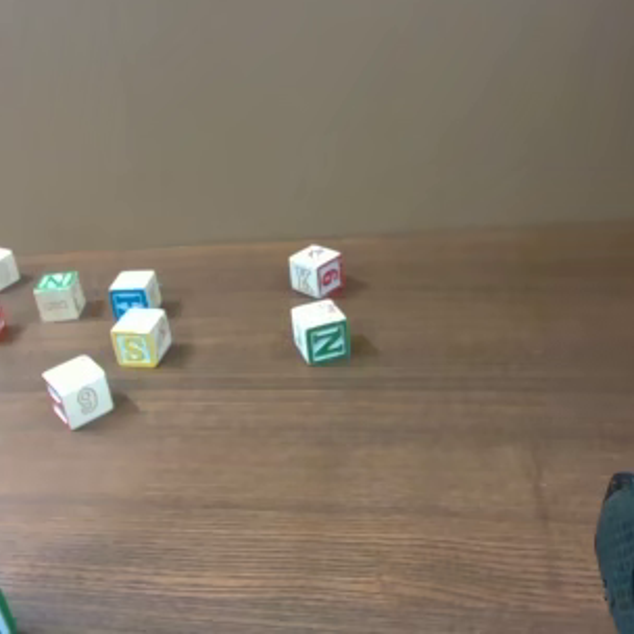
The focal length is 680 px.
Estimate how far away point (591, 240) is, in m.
0.57
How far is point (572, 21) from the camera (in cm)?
54.0
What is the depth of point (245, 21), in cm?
56.8
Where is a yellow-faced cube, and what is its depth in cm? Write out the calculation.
Location: (142, 338)
Edge pixels: (140, 309), (140, 366)
Size in the image = 366 - 309 = 57 px
Actual size: about 3.9 cm
Depth = focal length * actual size / size in the image = 680 * 3.9 / 57 = 46.5 cm
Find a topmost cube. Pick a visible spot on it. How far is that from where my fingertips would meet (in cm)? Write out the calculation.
Where the fingertips would meet: pixel (271, 505), depth: about 9.5 cm
Topmost cube: pixel (313, 265), depth: about 52.8 cm
Ahead = object depth - fingertip depth = 52.8 - 9.5 = 43.3 cm
Right of the fingertips: about 3.2 cm
Down from the fingertips: about -2.8 cm
Distance = sqrt(ahead^2 + right^2 + down^2) = sqrt(43.3^2 + 3.2^2 + (-2.8)^2) = 43.5 cm
